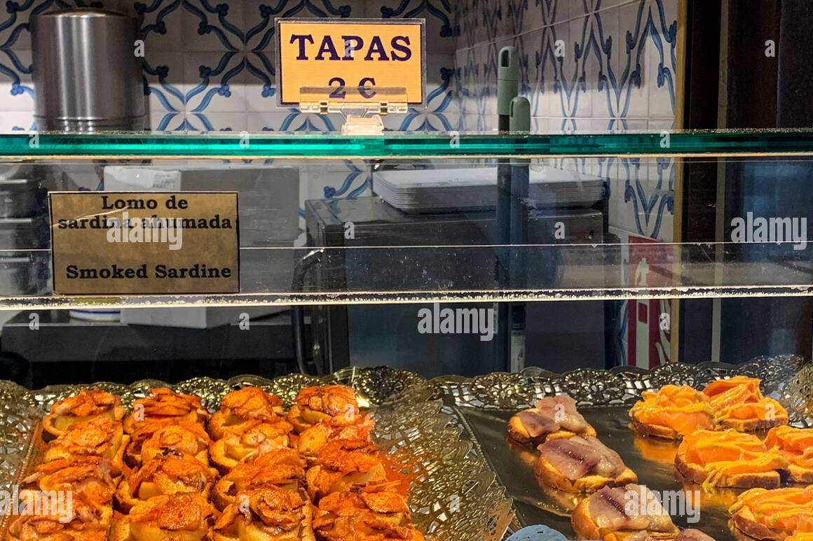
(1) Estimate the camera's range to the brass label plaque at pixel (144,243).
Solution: About 0.98 metres
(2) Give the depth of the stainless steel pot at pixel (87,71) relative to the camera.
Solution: About 2.54 metres
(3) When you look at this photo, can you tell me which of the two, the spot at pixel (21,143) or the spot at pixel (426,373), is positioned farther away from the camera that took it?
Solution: The spot at pixel (426,373)
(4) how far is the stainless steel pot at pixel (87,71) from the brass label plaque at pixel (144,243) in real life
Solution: About 1.66 metres
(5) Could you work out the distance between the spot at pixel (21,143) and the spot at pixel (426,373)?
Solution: About 0.56 metres
